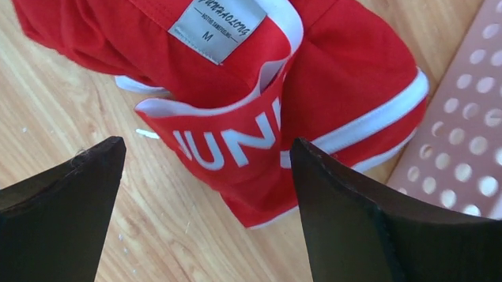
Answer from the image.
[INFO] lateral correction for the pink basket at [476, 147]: right: 5 in
